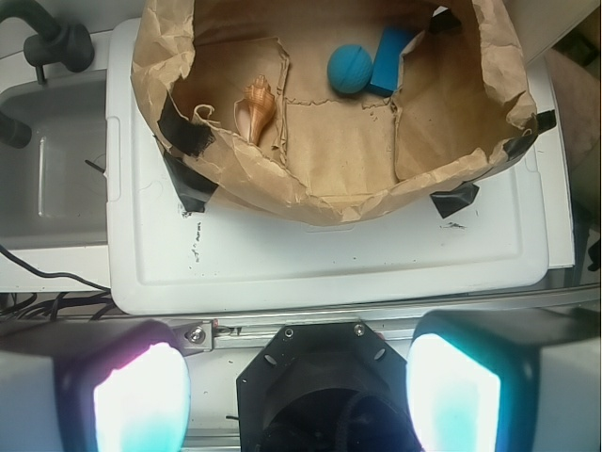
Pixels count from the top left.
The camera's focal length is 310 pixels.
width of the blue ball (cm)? 3.9
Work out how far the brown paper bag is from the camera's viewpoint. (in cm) 28.1
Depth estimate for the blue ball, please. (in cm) 26.0
